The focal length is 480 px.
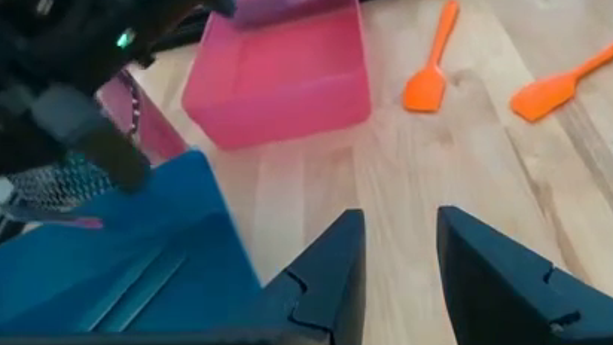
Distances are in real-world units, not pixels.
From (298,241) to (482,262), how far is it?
0.333 metres

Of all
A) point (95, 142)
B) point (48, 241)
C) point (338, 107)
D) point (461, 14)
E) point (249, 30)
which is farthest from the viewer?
point (249, 30)

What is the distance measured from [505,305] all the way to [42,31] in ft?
0.797

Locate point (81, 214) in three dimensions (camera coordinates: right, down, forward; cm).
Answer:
(-17.9, 3.3, 40.6)

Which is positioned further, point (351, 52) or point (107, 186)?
point (351, 52)

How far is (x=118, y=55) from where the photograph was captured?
26.1cm

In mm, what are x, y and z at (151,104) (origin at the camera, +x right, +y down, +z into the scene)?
(-141, -63, 451)

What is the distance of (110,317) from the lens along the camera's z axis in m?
0.406

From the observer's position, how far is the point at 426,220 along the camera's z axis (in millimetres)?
379

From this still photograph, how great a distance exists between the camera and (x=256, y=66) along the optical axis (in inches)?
24.00

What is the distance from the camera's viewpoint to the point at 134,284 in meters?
0.422

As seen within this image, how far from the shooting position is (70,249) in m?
0.417

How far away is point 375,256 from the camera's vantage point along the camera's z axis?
370 millimetres

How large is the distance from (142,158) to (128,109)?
201 mm

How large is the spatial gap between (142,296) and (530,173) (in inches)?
13.06

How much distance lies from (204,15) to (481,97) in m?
0.443

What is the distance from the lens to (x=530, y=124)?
41.4 centimetres

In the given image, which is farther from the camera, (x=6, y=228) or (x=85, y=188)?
(x=6, y=228)

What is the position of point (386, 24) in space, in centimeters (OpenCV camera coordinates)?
(10.2, -18.9, 59.7)

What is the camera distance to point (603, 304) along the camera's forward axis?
0.061 meters

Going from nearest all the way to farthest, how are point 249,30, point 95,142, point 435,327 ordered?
point 95,142
point 435,327
point 249,30

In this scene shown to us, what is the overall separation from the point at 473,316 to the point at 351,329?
22mm

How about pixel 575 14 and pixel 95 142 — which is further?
pixel 575 14
